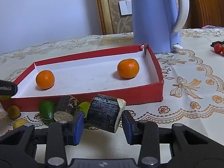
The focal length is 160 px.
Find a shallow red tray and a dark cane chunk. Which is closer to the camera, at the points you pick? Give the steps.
Shallow red tray: at (156, 62), depth ≈ 29.7 cm
Dark cane chunk: at (104, 113), depth ≈ 12.8 cm
Comparison: 12.8 < 29.7
Closer to the camera: dark cane chunk
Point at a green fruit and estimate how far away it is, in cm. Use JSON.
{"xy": [47, 109], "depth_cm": 23.5}
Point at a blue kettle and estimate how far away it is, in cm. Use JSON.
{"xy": [154, 15], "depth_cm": 37.9}
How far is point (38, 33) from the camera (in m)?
1.029
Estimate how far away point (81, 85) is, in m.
0.329
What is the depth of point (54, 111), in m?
0.222
